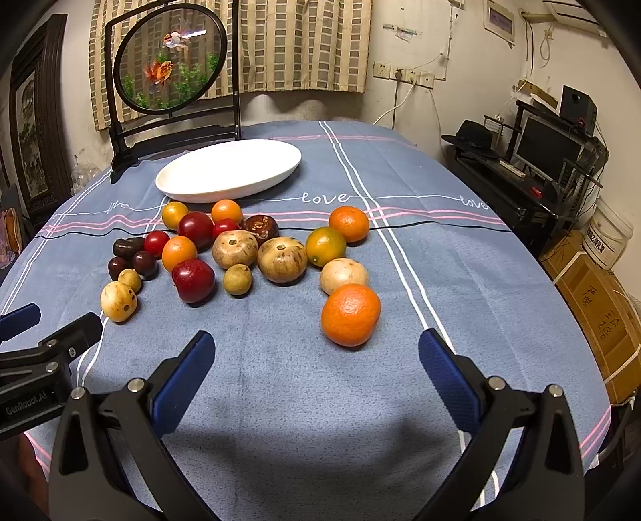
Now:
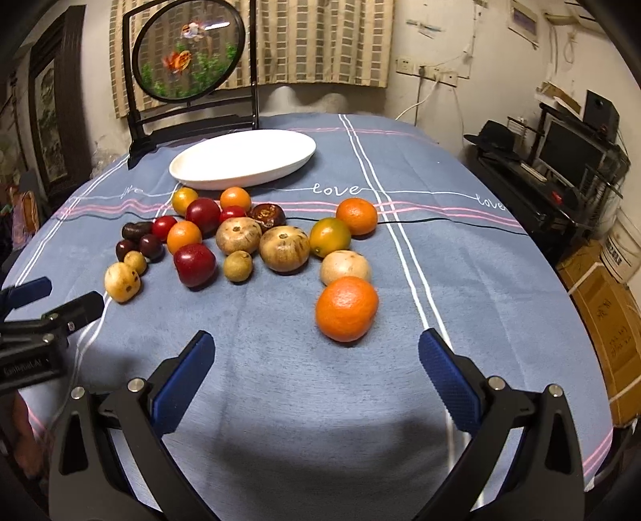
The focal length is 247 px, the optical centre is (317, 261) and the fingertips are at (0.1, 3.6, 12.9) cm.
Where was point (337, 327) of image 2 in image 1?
[345, 333]
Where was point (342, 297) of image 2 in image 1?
[349, 305]
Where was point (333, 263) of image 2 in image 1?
[333, 272]
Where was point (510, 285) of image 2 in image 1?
[498, 281]
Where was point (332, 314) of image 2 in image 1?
[340, 321]
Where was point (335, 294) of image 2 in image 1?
[341, 302]
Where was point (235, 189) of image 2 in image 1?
[226, 202]
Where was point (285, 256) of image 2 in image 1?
[284, 267]
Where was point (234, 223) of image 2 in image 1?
[230, 237]
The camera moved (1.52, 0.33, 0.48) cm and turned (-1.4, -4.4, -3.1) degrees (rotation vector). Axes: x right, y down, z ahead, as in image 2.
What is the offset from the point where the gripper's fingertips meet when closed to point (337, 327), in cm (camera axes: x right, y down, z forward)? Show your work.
Same point in image 1: (345, 333)
Lens distortion: small
With the camera's turn undone = (345, 333) rotated by (1.4, 4.4, 3.1) degrees = (360, 329)
Shift in x = 360 - 337 = 23 px
Pixels from centre = 360 - 317 = 43 px
Depth = (focal length × move right - pixels from centre × move ahead) / shift = (247 × 1.52 - 43 × 0.48) / 23 = (375.44 - 20.64) / 23 = 354.8 / 23 = 15.4 cm
Right of the camera = (x - centre x) × depth / focal length = (337 - 317) × 15.4 / 247 = 1.2 cm
Down from the camera = (y - centre y) × depth / focal length = (327 - 261) × 15.4 / 247 = 4.1 cm
From the fingertips = (right, down, depth) - fingertips = (1.2, 4.1, 15.4) - (0.1, 3.6, 12.9) = (1.1, 0.5, 2.5) cm
Would the fingertips close on that exact spot? no
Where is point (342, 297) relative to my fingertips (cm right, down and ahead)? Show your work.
Same point in image 1: (349, 305)
Lens distortion: small
With the camera's turn undone = (349, 305) rotated by (1.4, 4.4, 3.1) degrees = (366, 302)
Shift in x = 366 - 342 = 24 px
Pixels from centre = 366 - 317 = 49 px
Depth = (focal length × move right - pixels from centre × move ahead) / shift = (247 × 1.52 - 49 × 0.48) / 24 = (375.44 - 23.52) / 24 = 351.92 / 24 = 14.7 cm
Right of the camera = (x - centre x) × depth / focal length = (342 - 317) × 14.7 / 247 = 1.5 cm
Down from the camera = (y - centre y) × depth / focal length = (297 - 261) × 14.7 / 247 = 2.1 cm
From the fingertips = (right, down, depth) - fingertips = (1.5, 2.1, 14.7) - (0.1, 3.6, 12.9) = (1.4, -1.5, 1.8) cm
Would the fingertips close on that exact spot? no
